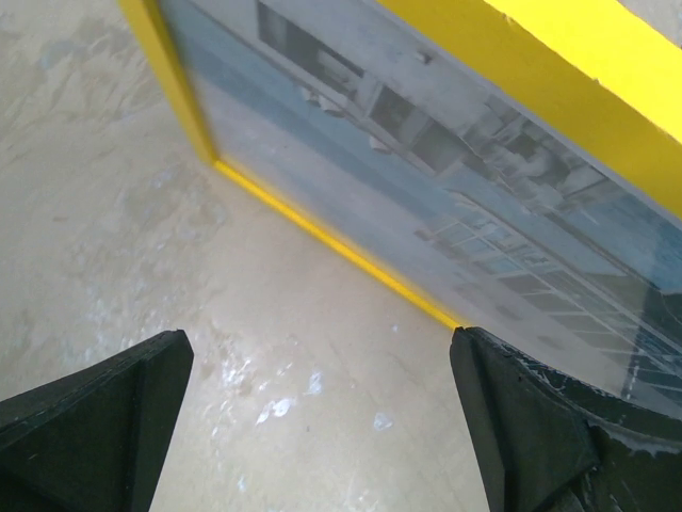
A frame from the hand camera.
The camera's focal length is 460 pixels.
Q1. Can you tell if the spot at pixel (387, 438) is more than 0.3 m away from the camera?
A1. yes

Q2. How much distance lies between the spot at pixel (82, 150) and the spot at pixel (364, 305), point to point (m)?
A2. Best guess: 0.287 m.

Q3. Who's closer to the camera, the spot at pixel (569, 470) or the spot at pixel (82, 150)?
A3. I'd say the spot at pixel (569, 470).

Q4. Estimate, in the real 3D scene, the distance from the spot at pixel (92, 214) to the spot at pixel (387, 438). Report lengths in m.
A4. Straight line: 0.329 m.

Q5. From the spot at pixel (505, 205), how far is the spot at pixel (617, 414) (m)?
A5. My estimate is 0.114 m.

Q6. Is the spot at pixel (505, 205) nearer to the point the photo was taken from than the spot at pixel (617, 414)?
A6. no

